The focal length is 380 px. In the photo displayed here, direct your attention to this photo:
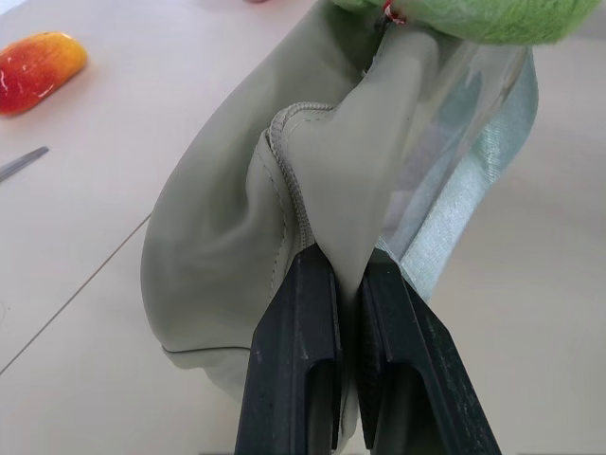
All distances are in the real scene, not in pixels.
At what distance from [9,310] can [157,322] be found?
0.201 metres

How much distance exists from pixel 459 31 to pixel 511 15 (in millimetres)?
11

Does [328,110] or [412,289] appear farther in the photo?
[328,110]

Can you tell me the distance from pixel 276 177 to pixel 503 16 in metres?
0.059

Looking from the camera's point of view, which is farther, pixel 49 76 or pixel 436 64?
pixel 49 76

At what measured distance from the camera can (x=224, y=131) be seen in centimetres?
10.5

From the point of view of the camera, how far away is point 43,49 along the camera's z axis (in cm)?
35.1

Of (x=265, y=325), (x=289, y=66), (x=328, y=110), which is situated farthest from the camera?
(x=289, y=66)

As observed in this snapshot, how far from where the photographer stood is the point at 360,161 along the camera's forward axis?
7.7cm

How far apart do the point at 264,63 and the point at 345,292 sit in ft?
0.278

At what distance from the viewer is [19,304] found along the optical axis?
24.6 centimetres

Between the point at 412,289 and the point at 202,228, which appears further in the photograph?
the point at 202,228

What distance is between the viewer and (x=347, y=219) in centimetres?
7.6

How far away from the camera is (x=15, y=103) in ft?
1.136

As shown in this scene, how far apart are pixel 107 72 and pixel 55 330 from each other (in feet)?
0.916

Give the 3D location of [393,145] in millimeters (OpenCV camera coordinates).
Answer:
(19, -18, 78)

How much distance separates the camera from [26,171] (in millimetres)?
314

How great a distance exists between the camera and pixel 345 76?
0.124 meters

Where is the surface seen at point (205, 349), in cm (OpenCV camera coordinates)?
(-3.3, 3.9, 12.3)

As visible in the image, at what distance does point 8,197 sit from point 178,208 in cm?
28.4

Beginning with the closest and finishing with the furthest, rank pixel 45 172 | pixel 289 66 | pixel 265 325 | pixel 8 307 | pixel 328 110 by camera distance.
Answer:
pixel 265 325 → pixel 328 110 → pixel 289 66 → pixel 8 307 → pixel 45 172

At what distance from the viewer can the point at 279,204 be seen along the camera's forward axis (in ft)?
0.308

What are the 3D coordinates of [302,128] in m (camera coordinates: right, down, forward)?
(0.000, -0.024, 0.088)
